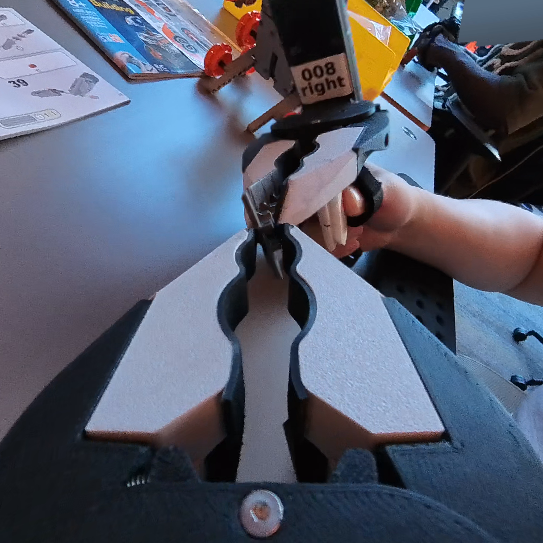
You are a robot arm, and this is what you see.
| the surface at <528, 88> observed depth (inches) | 35 |
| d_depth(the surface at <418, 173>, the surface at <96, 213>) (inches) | 13 |
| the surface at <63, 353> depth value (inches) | 7 |
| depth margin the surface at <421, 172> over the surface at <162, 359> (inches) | 20 |
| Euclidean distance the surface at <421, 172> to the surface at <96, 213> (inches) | 20 |
